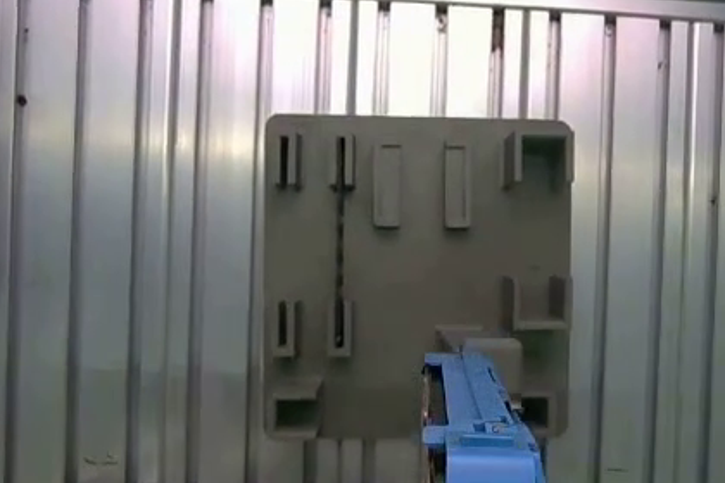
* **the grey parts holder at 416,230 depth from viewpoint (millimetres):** 463
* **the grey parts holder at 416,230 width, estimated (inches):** 7.9
